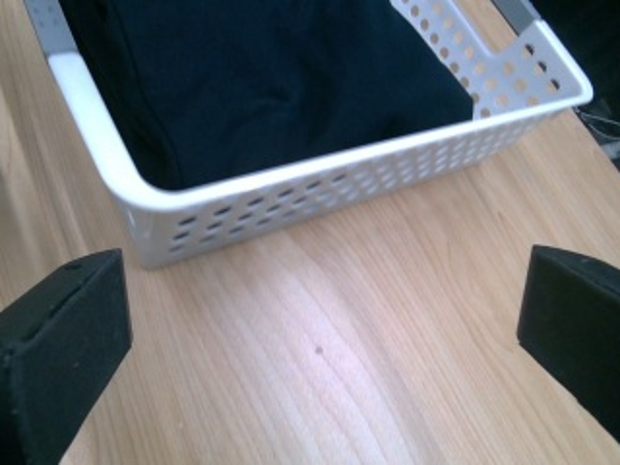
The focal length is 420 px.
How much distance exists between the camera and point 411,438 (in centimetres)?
21.8

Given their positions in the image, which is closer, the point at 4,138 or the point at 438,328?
the point at 4,138

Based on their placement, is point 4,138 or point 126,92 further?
point 4,138

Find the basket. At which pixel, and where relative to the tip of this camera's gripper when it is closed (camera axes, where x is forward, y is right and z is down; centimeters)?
[330,169], offset (4.8, 0.6, -3.0)

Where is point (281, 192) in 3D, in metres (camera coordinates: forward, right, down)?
(0.179, -0.012, -0.017)

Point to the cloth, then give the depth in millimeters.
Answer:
[262, 78], 216 millimeters

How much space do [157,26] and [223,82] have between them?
0.037 m

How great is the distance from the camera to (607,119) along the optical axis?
5.977 feet

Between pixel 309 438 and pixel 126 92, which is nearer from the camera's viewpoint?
pixel 126 92

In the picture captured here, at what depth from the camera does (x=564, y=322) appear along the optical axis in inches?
3.16

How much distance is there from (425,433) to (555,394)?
10.2 cm

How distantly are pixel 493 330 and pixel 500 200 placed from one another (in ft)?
0.347

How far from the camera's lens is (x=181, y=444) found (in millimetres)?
175

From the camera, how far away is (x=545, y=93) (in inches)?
11.45

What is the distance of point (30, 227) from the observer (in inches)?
7.29

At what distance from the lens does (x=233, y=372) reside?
196 millimetres

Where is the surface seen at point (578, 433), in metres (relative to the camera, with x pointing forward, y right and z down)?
(0.263, 0.162, 0.121)

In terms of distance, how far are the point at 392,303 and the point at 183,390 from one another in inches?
4.94

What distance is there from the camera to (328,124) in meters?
0.219
